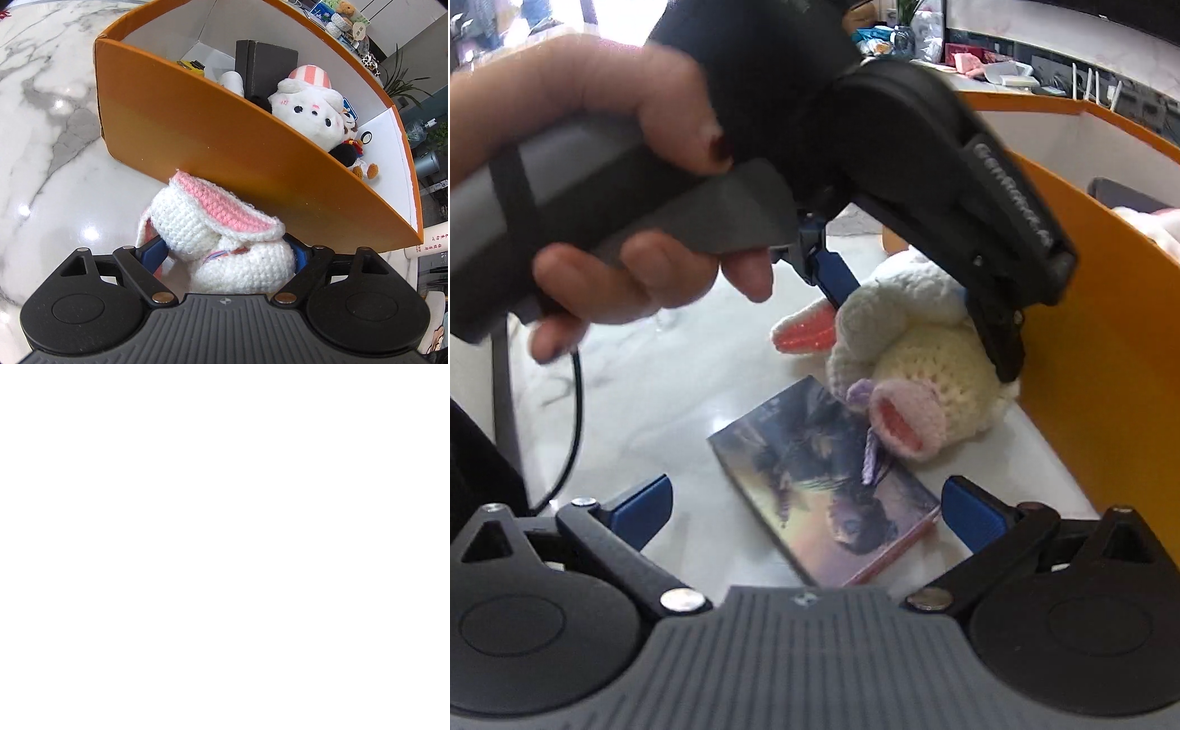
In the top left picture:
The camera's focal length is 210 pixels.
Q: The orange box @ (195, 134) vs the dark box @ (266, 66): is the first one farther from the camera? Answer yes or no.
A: no
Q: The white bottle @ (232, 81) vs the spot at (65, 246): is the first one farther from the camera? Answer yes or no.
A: yes
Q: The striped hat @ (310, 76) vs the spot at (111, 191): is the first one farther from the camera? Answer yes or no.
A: yes
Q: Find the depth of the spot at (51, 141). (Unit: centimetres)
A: 13.5 cm
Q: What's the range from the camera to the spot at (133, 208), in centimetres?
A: 15.1 cm
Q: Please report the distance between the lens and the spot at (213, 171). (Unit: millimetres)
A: 120 mm
